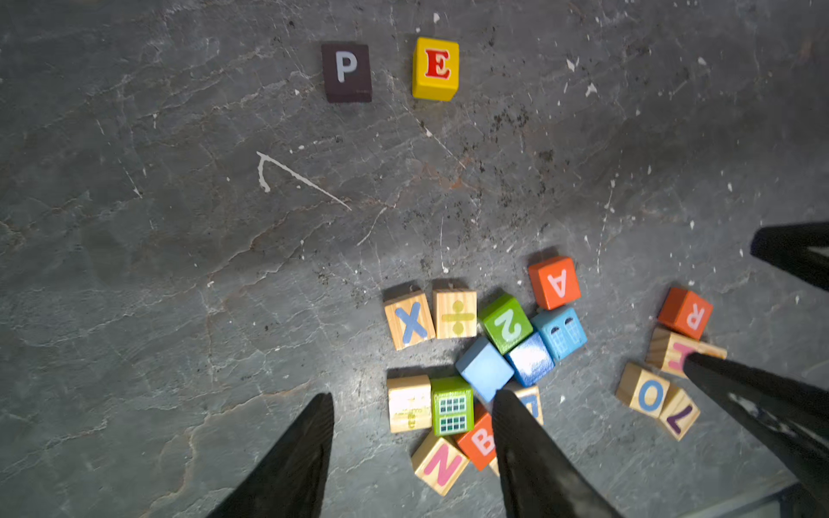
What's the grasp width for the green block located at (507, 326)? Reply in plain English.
My estimate is 1.2 inches.
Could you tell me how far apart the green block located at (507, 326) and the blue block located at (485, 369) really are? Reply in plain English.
approx 1.3 inches
